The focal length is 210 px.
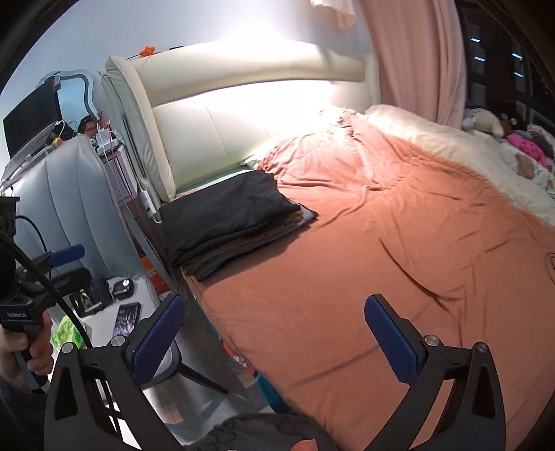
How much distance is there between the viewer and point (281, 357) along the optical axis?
32.0 centimetres

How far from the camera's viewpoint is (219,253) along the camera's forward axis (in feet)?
1.605

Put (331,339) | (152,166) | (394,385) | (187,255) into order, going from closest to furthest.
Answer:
1. (394,385)
2. (331,339)
3. (187,255)
4. (152,166)

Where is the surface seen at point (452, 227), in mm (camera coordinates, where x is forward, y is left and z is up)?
(500, -543, 13)

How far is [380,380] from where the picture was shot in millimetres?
254

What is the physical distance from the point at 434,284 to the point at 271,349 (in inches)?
14.06

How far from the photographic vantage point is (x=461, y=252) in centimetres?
41.4

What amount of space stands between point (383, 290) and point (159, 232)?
909mm

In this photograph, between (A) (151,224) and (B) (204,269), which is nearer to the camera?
(B) (204,269)

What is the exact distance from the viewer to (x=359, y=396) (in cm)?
24.0

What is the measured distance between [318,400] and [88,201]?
0.694 metres

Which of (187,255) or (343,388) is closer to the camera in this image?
(343,388)

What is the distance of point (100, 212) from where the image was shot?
18.28 inches

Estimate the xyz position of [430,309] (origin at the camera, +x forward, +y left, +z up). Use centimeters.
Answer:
(32.6, -30.6, -15.3)

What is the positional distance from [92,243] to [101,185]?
19.8 cm

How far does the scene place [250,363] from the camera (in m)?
0.324

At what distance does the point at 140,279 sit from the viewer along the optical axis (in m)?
0.562
